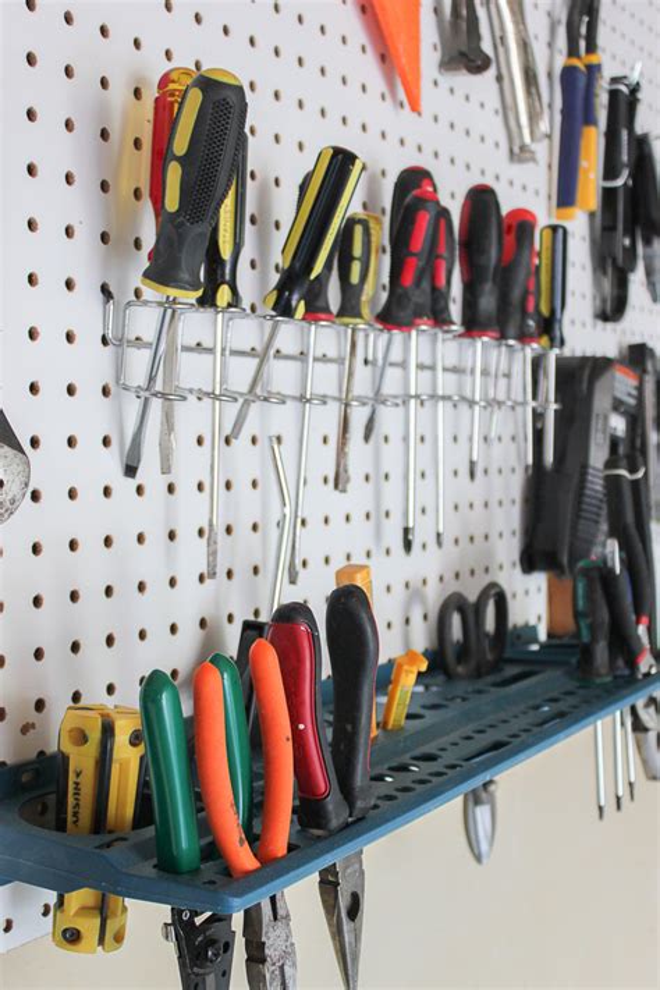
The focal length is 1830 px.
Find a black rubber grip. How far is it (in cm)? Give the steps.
Location: (351, 691)
Edge pixels: (348, 585), (357, 816)
Apparent span = √((357 − 348)² + (816 − 585)²) = 231 px
Actual span ≈ 11.1 cm
Depth = focal length × actual span / apparent span = 1830 × 11.1 / 231 = 87.9 cm
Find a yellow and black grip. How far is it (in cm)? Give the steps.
Location: (98, 811)
Edge pixels: (87, 950), (103, 705)
Apparent span = √((103 − 87)² + (950 − 705)²) = 246 px
Actual span ≈ 11.6 cm
Depth = focal length × actual span / apparent span = 1830 × 11.6 / 246 = 86.3 cm
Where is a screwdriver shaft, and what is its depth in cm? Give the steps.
Location: (215, 451)
Edge pixels: (209, 577), (220, 312)
Apparent span = √((220 − 209)² + (577 − 312)²) = 265 px
Actual span ≈ 14.3 cm
Depth = focal length × actual span / apparent span = 1830 × 14.3 / 265 = 98.8 cm
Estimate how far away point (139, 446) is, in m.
0.96
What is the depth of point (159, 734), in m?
0.79
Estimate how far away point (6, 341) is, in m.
0.89
